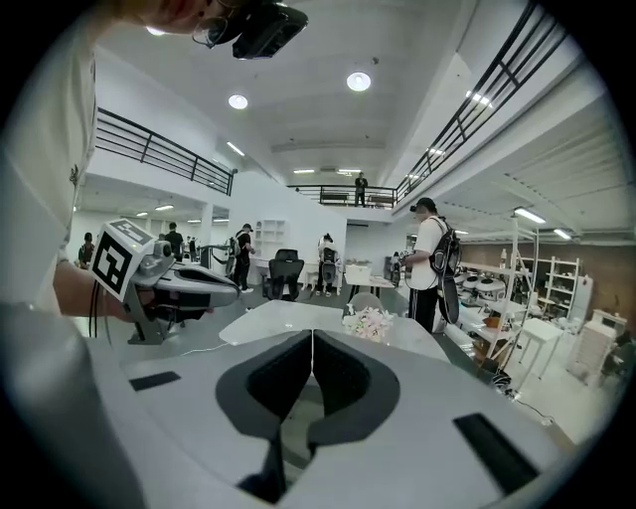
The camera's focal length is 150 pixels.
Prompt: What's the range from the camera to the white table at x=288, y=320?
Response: About 89 cm.

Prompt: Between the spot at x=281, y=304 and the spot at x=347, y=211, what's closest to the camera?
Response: The spot at x=281, y=304.

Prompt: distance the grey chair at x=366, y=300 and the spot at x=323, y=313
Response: About 59 cm.

